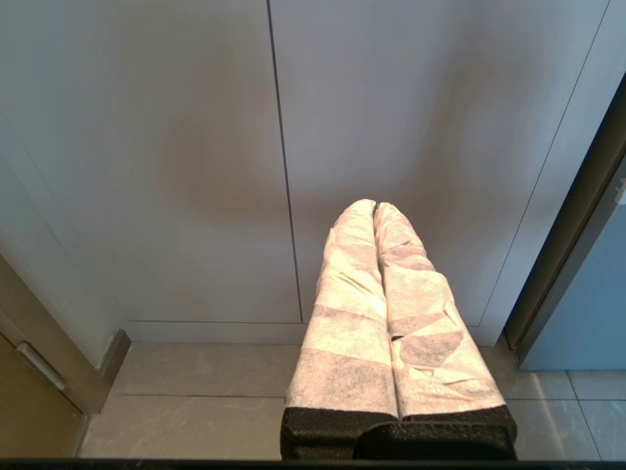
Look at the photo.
**For this image, determine the depth of point <441, 170>. (Unit: inches) Round it. Number only.**
30

**Which sits in front relative to the camera, point <550, 360> or point <259, 110>?**
point <259, 110>

**does point <205, 204> sit closer to the lens than point <510, 314> does
Write 1 for yes and 0 for no.**
1

**From the camera, how far is point <156, 356>, in inches? Round it. Number only.**
45

